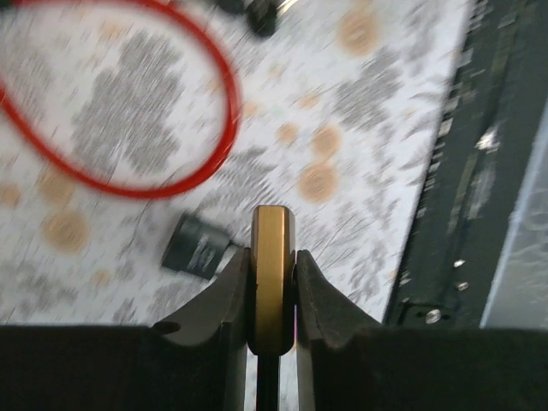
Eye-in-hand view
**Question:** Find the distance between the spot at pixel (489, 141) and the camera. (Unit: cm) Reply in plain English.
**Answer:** The spot at pixel (489, 141) lies at roughly 39.2 cm from the camera.

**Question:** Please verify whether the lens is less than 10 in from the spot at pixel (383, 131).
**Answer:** no

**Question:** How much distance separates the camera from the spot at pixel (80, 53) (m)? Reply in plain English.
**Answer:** Along the camera's viewing axis, the spot at pixel (80, 53) is 0.308 m out.

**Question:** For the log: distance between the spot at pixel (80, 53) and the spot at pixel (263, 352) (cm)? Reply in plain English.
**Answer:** distance from the spot at pixel (80, 53) to the spot at pixel (263, 352) is roughly 30.7 cm

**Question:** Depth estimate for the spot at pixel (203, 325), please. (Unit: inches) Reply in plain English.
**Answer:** The spot at pixel (203, 325) is at a depth of 3.0 in.

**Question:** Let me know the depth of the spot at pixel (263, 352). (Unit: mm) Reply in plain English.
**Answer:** The camera is separated from the spot at pixel (263, 352) by 106 mm.

